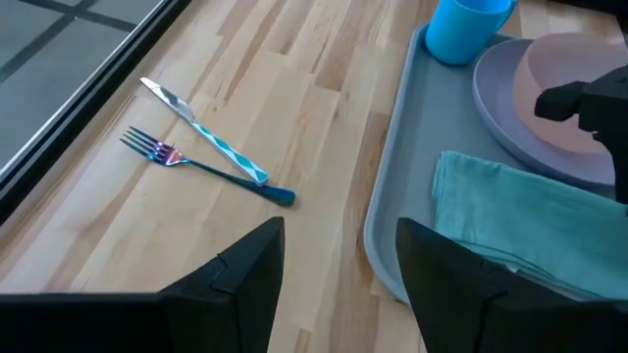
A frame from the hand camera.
Prompt: what is distance of the fork @ (x=201, y=164) to the camera
Answer in centimetres. Tell me briefly.
Response: The fork @ (x=201, y=164) sits about 36.3 centimetres away.

Prompt: What's the additional depth of the spot at (x=35, y=72) compared with the spot at (x=600, y=238) (centimetres)? Tell me briefly.
Response: Close to 122.7 centimetres.

Prompt: Looking at this photo, what's the depth of the teal folded cloth napkin @ (x=510, y=221) (centimetres)? Tell me briefly.
Response: 35.3 centimetres, roughly.

